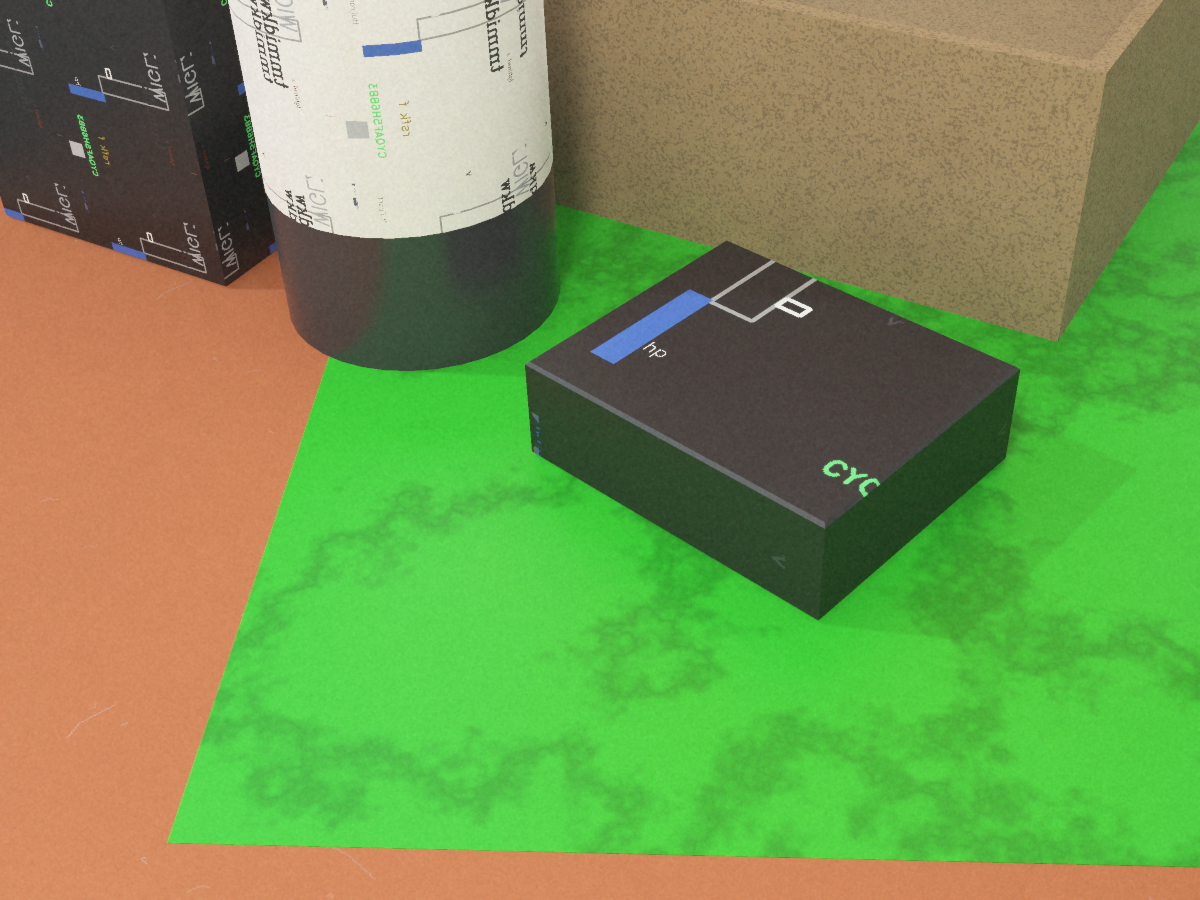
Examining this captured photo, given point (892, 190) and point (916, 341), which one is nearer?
point (916, 341)

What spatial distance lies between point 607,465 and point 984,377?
0.087 m

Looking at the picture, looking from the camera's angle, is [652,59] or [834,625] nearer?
[834,625]

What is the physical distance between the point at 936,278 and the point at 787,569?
0.123 metres

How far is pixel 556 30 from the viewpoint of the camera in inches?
16.89

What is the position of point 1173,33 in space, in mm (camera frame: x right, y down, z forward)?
(153, -111, 409)

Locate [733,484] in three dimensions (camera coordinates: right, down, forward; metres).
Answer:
(0.028, 0.007, 0.321)

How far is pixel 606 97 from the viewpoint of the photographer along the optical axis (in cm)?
43.3

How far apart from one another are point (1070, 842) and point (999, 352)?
0.507ft

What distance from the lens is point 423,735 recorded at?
0.995 ft

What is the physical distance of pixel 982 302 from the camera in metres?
0.405

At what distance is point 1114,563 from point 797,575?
0.072 m

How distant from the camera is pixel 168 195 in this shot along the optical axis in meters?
0.425

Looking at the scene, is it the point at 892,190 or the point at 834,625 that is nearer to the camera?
the point at 834,625

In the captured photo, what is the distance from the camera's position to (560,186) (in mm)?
461

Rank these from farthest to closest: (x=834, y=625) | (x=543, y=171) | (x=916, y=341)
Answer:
1. (x=543, y=171)
2. (x=916, y=341)
3. (x=834, y=625)

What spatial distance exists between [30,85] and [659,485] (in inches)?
8.78

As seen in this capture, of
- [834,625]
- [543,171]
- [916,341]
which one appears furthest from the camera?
[543,171]

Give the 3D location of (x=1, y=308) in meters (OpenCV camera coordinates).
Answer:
(-0.168, -0.040, 0.432)

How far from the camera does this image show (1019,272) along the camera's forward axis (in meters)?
0.394

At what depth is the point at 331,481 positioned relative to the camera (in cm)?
36.6

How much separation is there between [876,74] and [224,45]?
0.170m

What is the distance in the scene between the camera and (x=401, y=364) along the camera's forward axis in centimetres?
39.9
